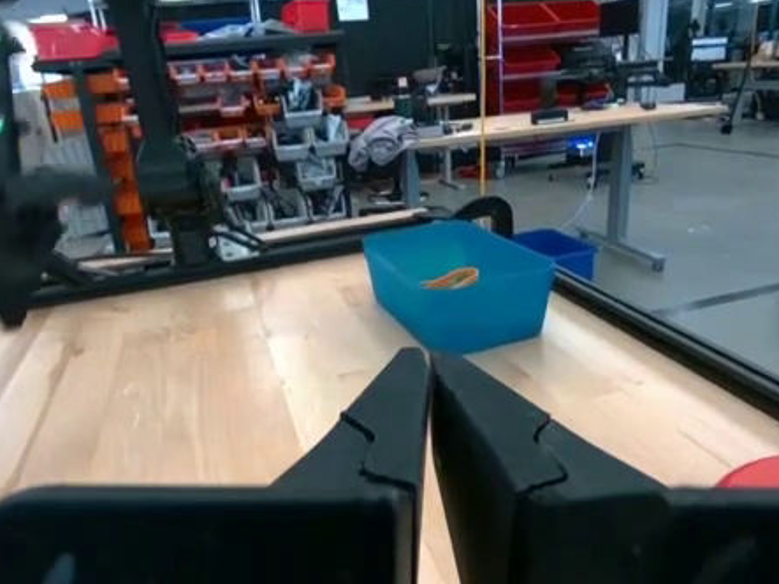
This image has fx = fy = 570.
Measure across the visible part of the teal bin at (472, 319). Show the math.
Real span: about 17.7 cm
Opposite edges: (378, 301), (553, 269)
Span in pixels = sqrt((553 - 378)^2 + (301 - 269)^2) = 178 px
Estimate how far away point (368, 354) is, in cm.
50.4
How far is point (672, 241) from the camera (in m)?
3.156
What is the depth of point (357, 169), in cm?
235.0
